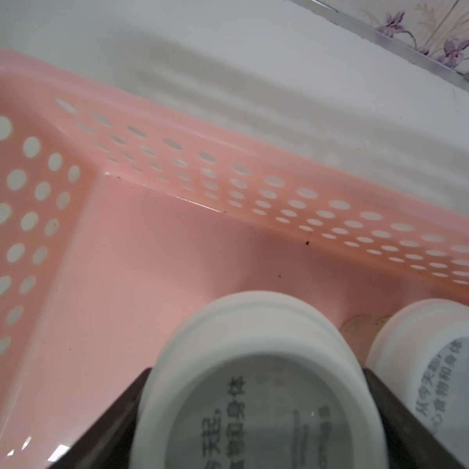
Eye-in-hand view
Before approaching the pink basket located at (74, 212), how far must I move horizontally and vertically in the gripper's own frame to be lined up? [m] Left: 0.106 m, then up: 0.028 m.
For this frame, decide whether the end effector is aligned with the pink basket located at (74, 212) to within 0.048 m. No.
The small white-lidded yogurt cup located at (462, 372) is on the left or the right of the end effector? Right.
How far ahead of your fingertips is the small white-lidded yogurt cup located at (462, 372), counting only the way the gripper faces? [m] About 0.006 m.
